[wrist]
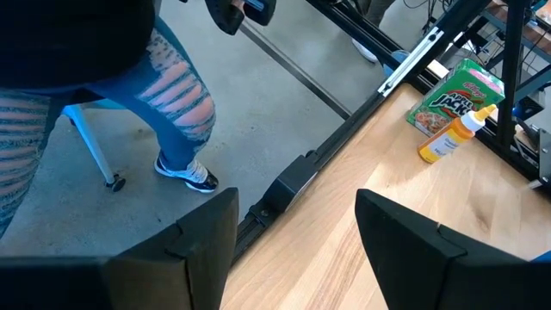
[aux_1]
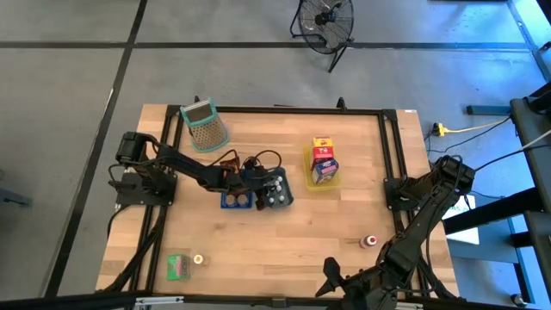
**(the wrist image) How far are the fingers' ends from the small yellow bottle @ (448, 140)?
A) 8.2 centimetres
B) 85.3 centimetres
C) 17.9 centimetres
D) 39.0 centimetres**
D

